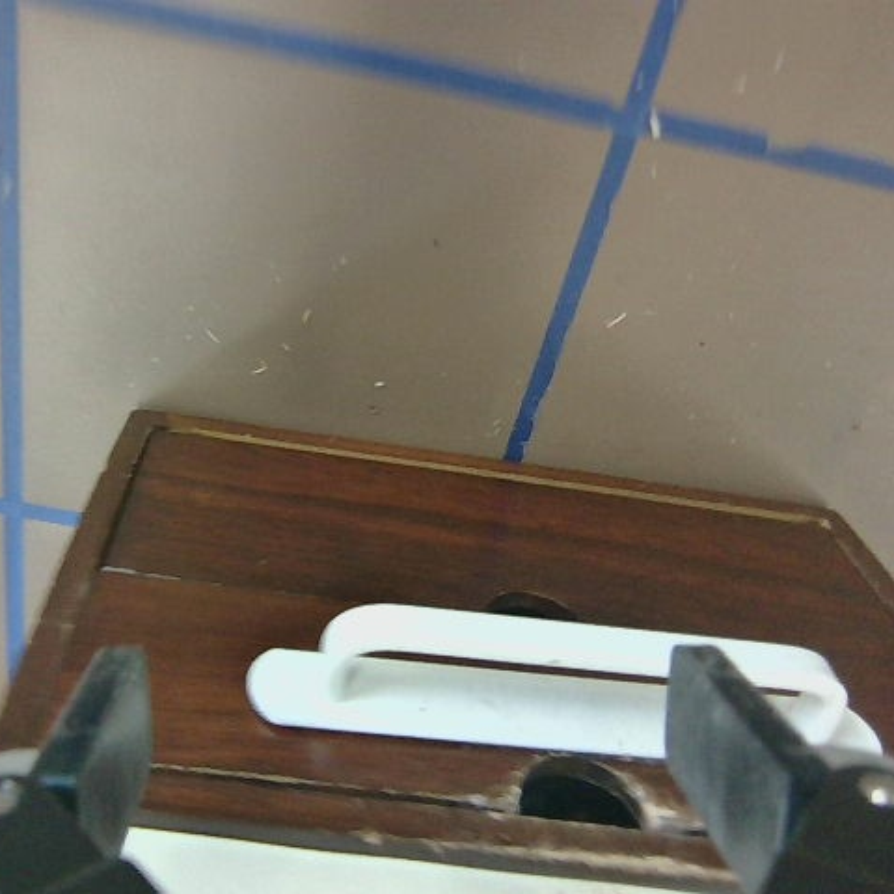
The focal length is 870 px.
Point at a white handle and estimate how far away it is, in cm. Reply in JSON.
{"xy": [332, 688], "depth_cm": 26.5}
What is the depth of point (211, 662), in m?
0.285
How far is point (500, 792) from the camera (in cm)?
26.1
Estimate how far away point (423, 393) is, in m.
0.401
